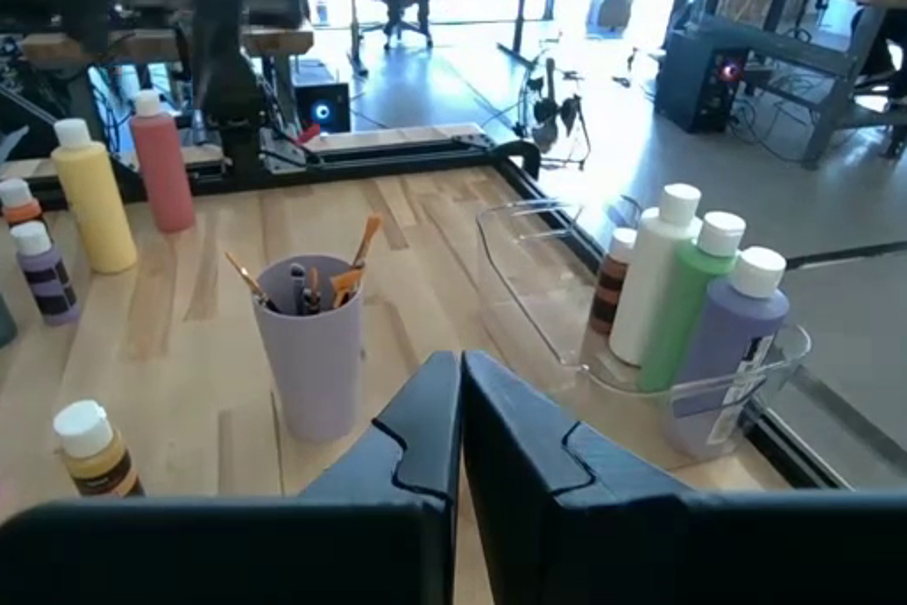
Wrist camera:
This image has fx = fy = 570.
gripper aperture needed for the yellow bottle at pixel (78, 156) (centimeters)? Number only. 4.9
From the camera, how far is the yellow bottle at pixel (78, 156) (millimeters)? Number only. 553
